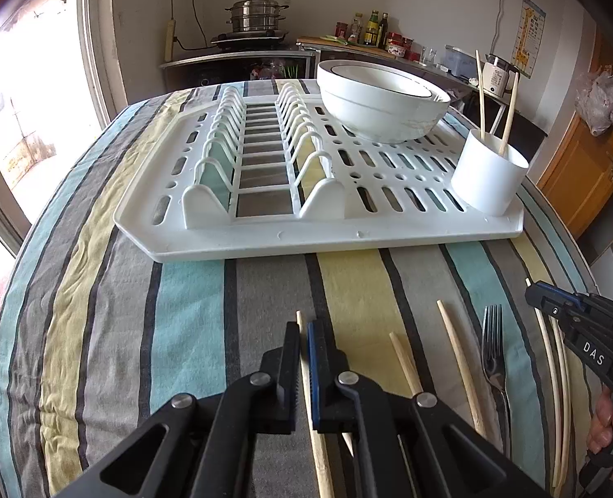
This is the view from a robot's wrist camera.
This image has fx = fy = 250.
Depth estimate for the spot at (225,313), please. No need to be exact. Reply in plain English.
Its depth is about 13 centimetres.
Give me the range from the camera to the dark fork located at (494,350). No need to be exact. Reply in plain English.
Somewhere near 12 centimetres.
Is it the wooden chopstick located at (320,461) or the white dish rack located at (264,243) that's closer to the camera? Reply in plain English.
The wooden chopstick, it seems.
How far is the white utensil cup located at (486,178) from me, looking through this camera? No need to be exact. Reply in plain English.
Depth: 17 centimetres.
